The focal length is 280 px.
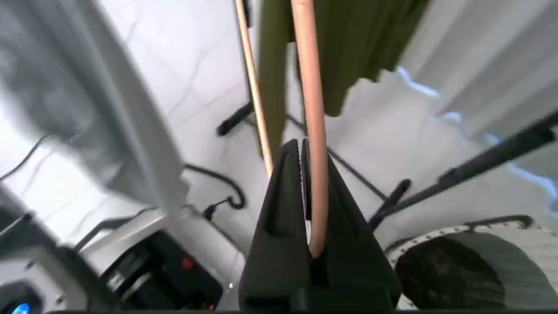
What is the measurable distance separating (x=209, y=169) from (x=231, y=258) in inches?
18.59

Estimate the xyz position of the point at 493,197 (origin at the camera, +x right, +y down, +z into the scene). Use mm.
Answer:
(951, 180, 1198)

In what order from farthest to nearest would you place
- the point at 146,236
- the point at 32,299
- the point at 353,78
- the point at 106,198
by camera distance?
the point at 106,198 > the point at 146,236 > the point at 353,78 > the point at 32,299

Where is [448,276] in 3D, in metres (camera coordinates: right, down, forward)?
(0.640, 0.446, 1.019)

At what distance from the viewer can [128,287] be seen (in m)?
0.816

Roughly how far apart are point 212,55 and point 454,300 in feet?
4.884

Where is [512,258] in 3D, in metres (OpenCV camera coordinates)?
(0.720, 0.312, 0.835)

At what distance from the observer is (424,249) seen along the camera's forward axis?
1.054 m

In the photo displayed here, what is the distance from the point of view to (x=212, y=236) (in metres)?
0.855

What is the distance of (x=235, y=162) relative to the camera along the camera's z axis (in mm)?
1222

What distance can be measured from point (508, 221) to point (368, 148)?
2.242 feet

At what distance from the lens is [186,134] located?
4.154 ft

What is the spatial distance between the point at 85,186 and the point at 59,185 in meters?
0.108

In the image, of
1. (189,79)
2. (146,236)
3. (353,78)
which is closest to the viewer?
(353,78)

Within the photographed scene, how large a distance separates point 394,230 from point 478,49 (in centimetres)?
75.0

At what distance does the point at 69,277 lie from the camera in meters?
0.354

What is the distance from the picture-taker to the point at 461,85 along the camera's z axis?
1113mm

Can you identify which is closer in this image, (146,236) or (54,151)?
(146,236)

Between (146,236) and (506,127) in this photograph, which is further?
(506,127)

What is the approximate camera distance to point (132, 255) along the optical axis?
840 mm

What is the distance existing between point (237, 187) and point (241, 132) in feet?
0.852

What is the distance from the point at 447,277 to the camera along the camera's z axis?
1.019 m
